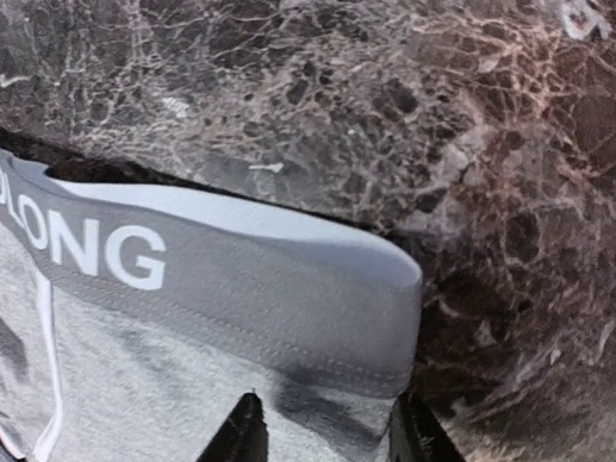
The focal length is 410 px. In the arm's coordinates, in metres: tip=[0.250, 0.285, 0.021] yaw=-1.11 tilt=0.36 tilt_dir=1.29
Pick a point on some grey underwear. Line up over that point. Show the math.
Grey underwear: pixel (124, 307)
Going straight down, the gripper lands at: (333, 417)
Gap right in the image: about -0.063 m
Gap up in the image: about 0.024 m
Image right, in the arm's axes = (cos(yaw), sin(yaw)) = (cos(-1.11), sin(-1.11)) = (0.445, -0.896)
Image up, in the arm's axes = (-sin(yaw), cos(yaw)) = (0.896, 0.445)
Move = gap right * image right + gap up * image up = -0.063 * (0.445, -0.896) + 0.024 * (0.896, 0.445) = (-0.007, 0.067) m
New position = tip + move = (0.250, 0.285) + (-0.007, 0.067) = (0.243, 0.352) m
Length of the move = sqrt((-0.007)^2 + 0.067^2) = 0.067 m
Lined up to begin with (within 0.02 m)? 0.067 >= 0.02, so no
